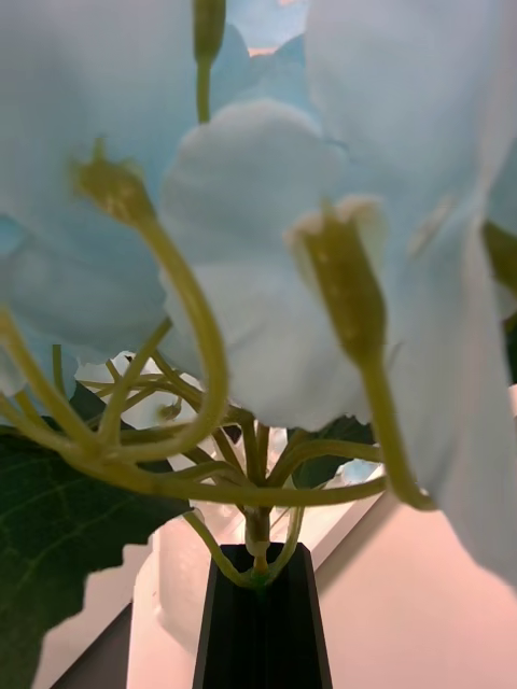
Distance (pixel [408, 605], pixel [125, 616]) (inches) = 103.5
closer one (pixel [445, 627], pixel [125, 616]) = pixel [445, 627]
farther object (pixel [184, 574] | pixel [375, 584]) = pixel [184, 574]
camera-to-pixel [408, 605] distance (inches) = 15.5
